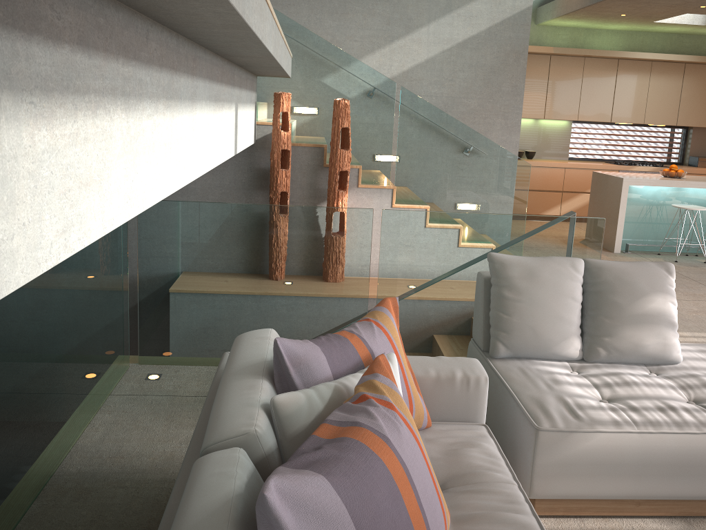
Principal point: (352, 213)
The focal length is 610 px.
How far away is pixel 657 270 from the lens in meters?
3.00

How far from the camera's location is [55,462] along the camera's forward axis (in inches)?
99.3

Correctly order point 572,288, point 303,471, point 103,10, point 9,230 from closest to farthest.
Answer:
point 9,230
point 303,471
point 103,10
point 572,288

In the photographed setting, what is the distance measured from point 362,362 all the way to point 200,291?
1813 millimetres

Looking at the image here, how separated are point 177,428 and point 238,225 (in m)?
1.13

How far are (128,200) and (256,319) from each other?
2.00 meters

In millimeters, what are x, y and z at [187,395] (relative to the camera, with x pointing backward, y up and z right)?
(-3231, -961, -879)

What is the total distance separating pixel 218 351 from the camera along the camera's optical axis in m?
3.59

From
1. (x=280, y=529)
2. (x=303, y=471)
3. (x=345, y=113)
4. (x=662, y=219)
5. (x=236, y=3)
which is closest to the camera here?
(x=280, y=529)

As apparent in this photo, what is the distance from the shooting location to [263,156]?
5429 millimetres

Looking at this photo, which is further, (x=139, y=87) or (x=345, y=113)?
(x=345, y=113)

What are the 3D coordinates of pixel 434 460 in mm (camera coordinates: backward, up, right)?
(-2027, -820, 269)

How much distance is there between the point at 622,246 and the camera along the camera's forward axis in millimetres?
7458

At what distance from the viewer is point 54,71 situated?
117cm

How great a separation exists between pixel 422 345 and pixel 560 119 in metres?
6.65

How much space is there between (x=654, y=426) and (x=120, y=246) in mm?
2664

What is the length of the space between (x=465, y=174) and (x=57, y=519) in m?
4.30

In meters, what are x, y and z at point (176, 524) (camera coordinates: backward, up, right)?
(-1.19, -0.60, -0.34)

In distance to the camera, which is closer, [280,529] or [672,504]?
[280,529]

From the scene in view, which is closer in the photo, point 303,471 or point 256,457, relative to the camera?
point 303,471

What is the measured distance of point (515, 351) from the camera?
290cm

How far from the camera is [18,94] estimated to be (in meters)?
1.03

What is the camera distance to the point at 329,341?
1.91 m
